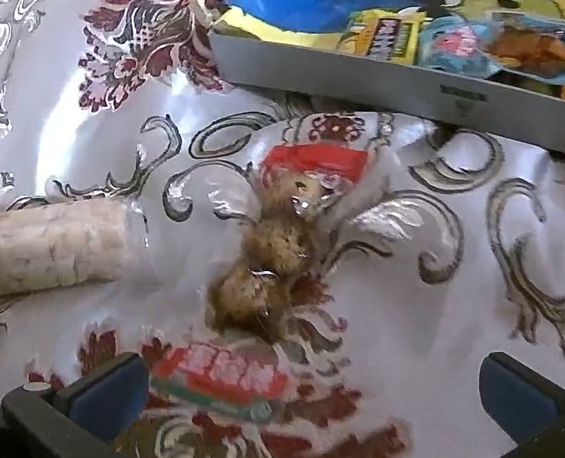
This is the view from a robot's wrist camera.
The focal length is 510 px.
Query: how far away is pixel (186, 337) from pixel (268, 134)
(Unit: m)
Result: Close to 0.119 m.
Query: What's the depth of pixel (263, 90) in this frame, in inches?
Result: Estimated at 13.3 in.
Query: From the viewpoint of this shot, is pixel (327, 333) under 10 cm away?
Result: No
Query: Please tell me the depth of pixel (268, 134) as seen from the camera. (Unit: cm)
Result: Estimated at 28.1 cm.
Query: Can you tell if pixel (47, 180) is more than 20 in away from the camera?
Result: No
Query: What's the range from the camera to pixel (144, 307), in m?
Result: Its depth is about 0.243 m.
